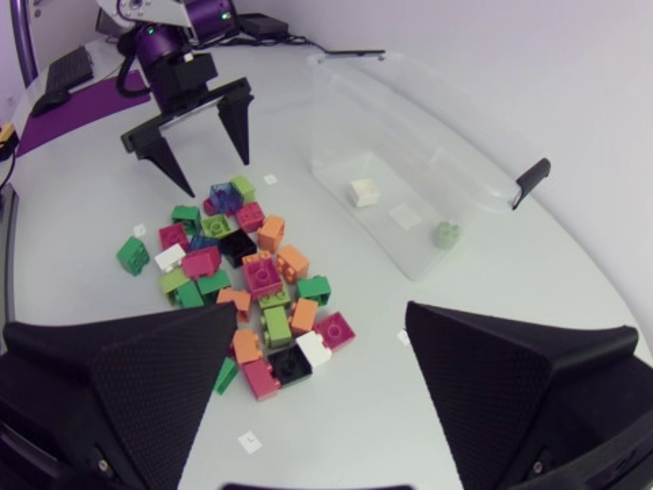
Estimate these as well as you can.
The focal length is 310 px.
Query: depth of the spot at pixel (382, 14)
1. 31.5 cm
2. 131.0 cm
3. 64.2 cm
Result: 3. 64.2 cm
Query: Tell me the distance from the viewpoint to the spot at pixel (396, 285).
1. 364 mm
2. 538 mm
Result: 1. 364 mm
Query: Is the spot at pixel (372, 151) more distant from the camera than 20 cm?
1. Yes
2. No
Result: 1. Yes
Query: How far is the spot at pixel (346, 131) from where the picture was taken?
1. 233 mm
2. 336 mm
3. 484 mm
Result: 2. 336 mm
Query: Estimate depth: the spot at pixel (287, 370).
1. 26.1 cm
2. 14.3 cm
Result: 1. 26.1 cm
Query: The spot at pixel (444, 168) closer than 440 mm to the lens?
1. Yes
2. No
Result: 1. Yes
